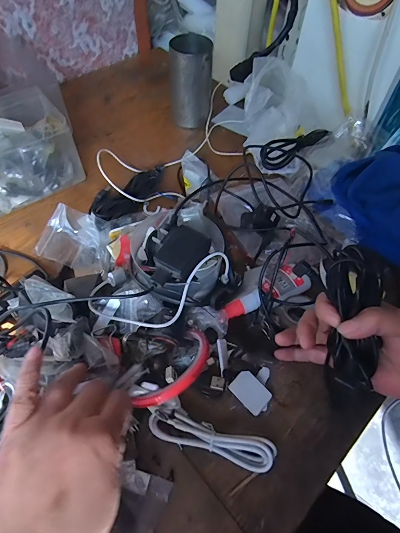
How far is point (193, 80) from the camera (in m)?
0.484
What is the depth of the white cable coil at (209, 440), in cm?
28.2
